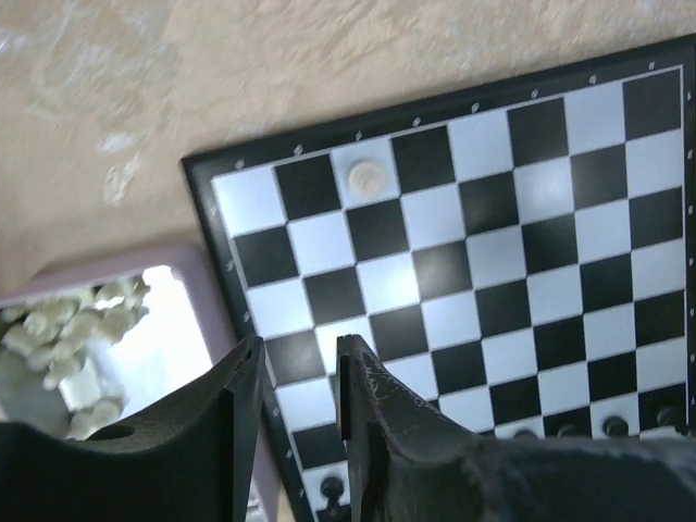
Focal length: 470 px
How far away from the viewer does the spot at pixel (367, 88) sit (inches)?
It's about 10 inches away.
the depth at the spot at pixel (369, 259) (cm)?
Around 26 centimetres.
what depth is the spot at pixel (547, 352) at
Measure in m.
Estimated at 0.29 metres.
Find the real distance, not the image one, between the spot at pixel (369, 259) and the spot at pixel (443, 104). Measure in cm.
That's roughly 9 centimetres.
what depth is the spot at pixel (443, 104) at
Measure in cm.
Approximately 24 centimetres.
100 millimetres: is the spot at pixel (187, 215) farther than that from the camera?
yes
